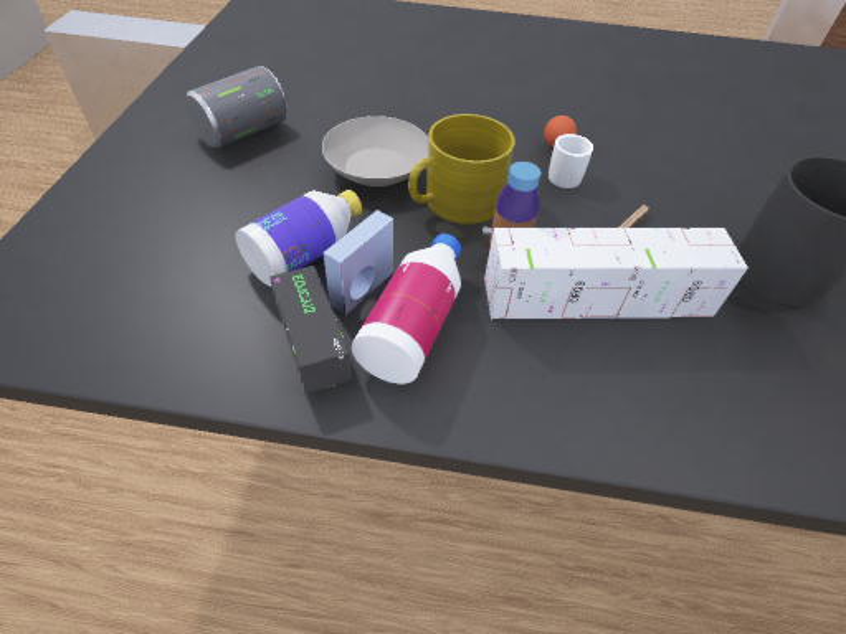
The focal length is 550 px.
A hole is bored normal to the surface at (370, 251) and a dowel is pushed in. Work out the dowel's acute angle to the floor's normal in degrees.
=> 89
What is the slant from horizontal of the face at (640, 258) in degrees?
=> 1
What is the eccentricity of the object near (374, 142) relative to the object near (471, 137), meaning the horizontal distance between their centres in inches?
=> 5
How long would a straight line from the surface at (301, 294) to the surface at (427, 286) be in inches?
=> 5
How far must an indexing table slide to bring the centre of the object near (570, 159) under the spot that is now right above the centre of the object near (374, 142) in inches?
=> 10
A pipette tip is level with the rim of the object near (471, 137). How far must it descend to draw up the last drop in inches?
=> 3
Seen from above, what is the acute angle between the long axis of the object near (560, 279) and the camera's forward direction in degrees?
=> 84
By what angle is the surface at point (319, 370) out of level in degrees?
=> 89
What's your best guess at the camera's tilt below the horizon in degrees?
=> 50
